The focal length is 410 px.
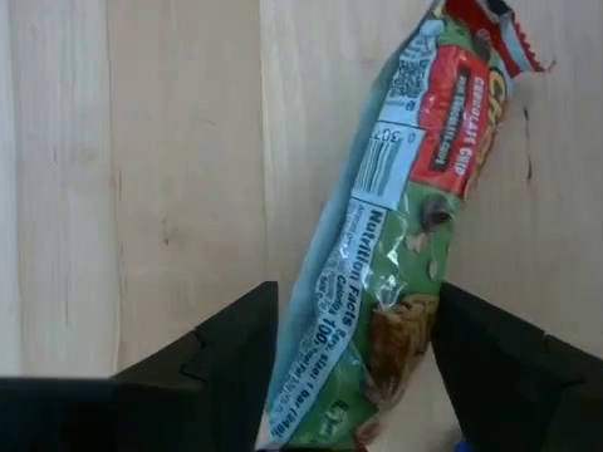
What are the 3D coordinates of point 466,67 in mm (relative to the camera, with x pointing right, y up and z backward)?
(33, 32, -82)

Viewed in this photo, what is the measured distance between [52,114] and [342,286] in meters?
0.10

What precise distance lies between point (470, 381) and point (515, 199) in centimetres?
5.7

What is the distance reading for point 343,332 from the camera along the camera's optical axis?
87mm

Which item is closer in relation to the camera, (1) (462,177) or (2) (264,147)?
(1) (462,177)

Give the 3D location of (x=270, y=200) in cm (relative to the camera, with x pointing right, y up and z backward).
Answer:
(-0.9, 0.8, -11.9)

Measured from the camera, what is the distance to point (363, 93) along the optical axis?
11.6cm

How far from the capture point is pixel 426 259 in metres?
0.08

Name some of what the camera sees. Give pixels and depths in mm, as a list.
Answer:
- silvery-green foil-wrapped granola bar [401, 239]: 83 mm

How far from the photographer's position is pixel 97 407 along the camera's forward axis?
3.5cm

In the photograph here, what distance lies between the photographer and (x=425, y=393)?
11.6 centimetres

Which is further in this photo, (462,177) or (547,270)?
(547,270)

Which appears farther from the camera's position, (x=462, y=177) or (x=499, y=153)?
(x=499, y=153)

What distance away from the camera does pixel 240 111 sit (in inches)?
4.71

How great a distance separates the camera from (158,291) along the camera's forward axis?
0.404 ft

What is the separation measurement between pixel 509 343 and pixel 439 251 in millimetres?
23

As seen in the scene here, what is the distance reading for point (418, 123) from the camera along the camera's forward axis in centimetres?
8.2

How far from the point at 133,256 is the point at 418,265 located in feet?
0.28
